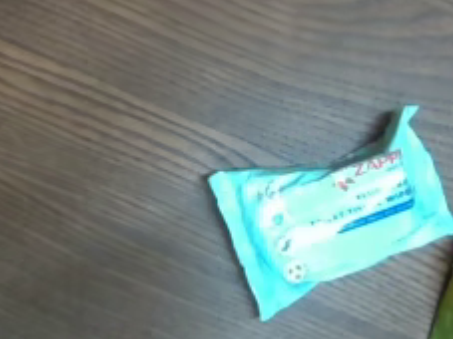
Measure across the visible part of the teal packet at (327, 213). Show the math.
True span ~ 12.3 cm
Endpoints: (236, 248), (435, 173)
Span in the image = sqrt((435 - 236)**2 + (248 - 173)**2) = 213 px
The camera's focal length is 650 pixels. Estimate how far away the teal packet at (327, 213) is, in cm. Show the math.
Distance from the camera = focal length * true span / span in the image = 650 * 12.3 / 213 = 37.5 cm
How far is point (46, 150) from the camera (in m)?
0.368
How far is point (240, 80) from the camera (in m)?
0.380
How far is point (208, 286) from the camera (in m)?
0.373
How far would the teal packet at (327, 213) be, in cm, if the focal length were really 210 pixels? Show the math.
Distance from the camera = focal length * true span / span in the image = 210 * 12.3 / 213 = 12.1 cm
